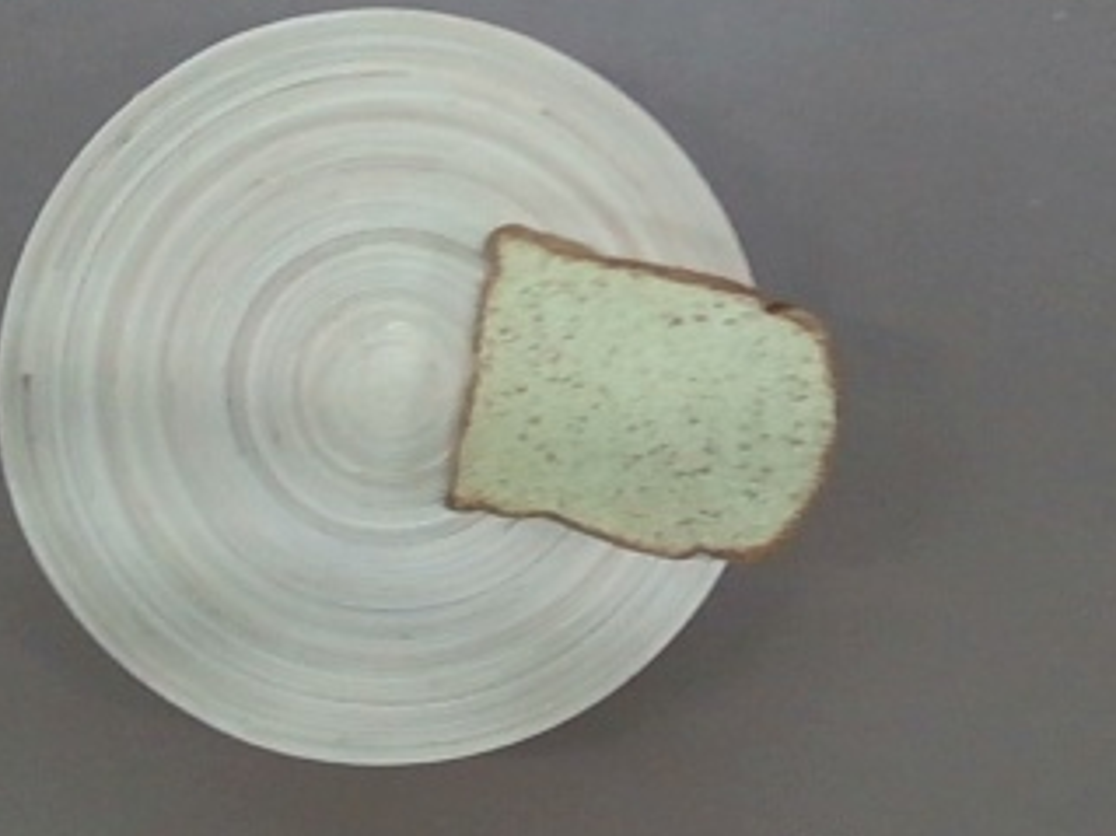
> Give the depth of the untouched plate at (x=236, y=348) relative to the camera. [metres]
The depth is 0.548 m.
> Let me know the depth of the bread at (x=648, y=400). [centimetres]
It's roughly 51.8 cm from the lens.
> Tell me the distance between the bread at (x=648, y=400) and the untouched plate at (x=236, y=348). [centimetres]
16.7 cm
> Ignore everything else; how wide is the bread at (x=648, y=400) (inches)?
About 5.5 in, judging by the image.
